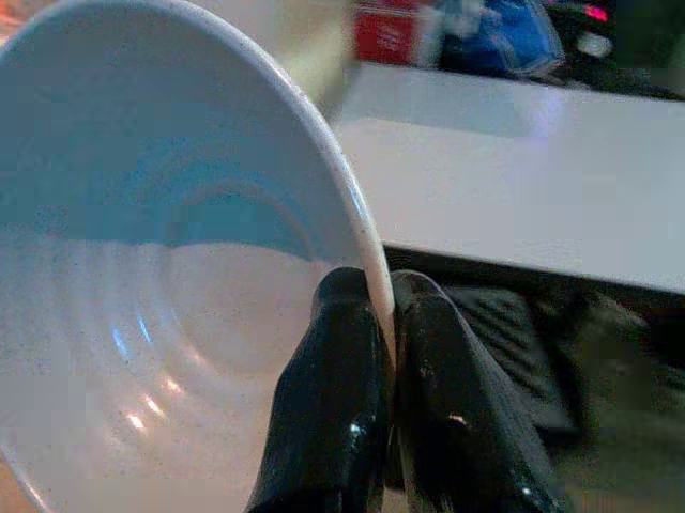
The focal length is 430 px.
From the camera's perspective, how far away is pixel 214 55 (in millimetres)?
90

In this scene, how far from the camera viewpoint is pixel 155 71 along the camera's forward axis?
108 mm

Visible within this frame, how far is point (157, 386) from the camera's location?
0.503 feet

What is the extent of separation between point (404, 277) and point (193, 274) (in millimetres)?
89

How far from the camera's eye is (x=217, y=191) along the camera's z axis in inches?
5.34

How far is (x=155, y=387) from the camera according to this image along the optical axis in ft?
0.503

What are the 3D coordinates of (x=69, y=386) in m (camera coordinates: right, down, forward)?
(-0.096, 0.047, 0.151)

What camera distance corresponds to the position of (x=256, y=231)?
0.435 ft

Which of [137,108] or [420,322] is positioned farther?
[137,108]

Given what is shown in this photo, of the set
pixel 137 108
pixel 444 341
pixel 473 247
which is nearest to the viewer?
pixel 444 341

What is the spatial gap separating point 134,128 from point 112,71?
21 millimetres

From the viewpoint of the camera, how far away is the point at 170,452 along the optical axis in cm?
14.7

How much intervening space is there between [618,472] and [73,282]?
1.148 meters

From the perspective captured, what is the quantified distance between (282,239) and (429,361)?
7.4cm

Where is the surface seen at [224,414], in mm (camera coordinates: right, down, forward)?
(-40, 55, 146)

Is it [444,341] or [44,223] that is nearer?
[444,341]

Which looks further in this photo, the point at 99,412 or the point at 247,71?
the point at 99,412

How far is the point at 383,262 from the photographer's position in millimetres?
77

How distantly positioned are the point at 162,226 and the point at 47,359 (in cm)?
6.1

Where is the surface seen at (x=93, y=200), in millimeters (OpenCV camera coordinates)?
(-82, -17, 143)

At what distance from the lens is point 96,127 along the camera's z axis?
128 mm

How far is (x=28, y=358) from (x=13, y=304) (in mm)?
19

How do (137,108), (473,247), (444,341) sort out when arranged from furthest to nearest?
(473,247) > (137,108) > (444,341)
